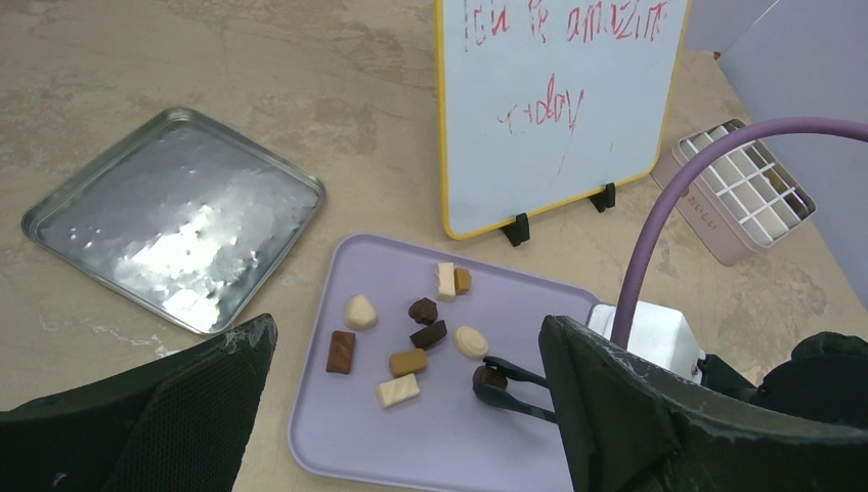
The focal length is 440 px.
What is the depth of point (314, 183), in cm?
45.7
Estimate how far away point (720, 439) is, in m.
0.063
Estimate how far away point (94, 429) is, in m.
0.069
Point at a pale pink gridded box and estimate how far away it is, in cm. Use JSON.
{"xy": [745, 204], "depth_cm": 62.3}
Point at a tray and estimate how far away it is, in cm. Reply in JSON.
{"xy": [179, 217], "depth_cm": 40.1}
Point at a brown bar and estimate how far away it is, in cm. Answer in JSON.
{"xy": [342, 347], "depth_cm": 38.1}
